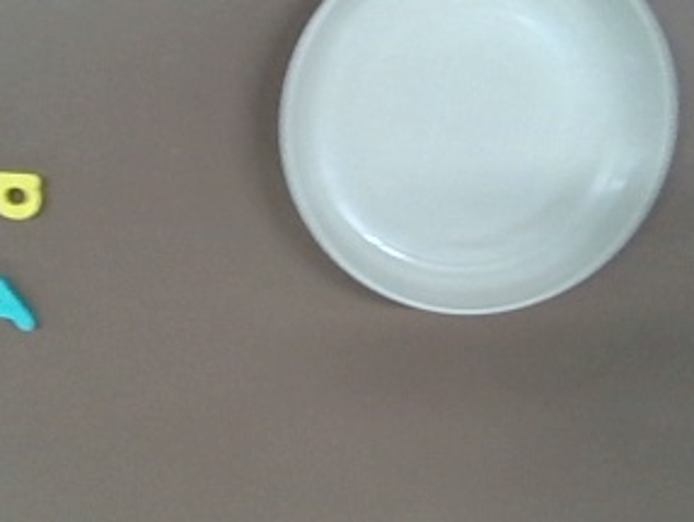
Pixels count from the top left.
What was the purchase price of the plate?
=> The purchase price of the plate cannot be determined from the photo.
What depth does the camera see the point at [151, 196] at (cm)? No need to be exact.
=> 50cm
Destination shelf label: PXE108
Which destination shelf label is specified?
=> PXE108
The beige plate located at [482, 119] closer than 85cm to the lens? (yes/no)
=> yes
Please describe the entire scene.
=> A round, pale plate with a glossy surface rests on a plain greyish-brown surface and is partly cut off by the top edge of the image. At the left edge, a small yellow piece with a hole in it and a small turquoise piece below it are partly visible. The rest of the surface is empty.
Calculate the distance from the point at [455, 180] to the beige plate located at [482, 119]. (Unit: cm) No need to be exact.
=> 3cm
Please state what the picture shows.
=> The picture shows a pale round plate on a greyish-brown surface, with small yellow and turquoise pieces partly visible at the left edge.
